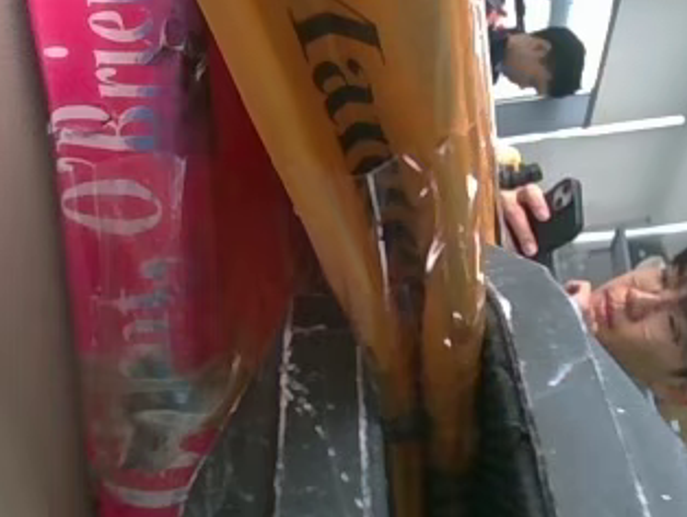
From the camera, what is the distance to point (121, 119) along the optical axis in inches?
3.89

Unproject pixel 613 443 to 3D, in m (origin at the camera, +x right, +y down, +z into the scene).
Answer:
(0.020, 0.014, 0.065)

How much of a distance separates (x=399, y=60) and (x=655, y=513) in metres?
0.04

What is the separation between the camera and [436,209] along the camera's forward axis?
69 millimetres

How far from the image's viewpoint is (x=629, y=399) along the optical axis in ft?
0.23

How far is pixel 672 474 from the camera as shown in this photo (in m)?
0.06

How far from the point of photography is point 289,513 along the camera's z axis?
0.202 feet

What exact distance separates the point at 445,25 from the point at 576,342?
28mm

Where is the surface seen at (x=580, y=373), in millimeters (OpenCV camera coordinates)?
(19, 9, 70)

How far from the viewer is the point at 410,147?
0.223 feet

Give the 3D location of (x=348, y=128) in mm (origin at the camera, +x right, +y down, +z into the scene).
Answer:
(0, -10, 68)

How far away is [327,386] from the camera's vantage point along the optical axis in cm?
6.9

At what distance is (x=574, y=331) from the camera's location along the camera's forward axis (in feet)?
0.24

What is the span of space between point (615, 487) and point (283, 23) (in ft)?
0.14

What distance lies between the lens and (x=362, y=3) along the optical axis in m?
0.06

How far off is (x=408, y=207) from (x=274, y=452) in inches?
0.86

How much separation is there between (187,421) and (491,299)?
0.140 ft
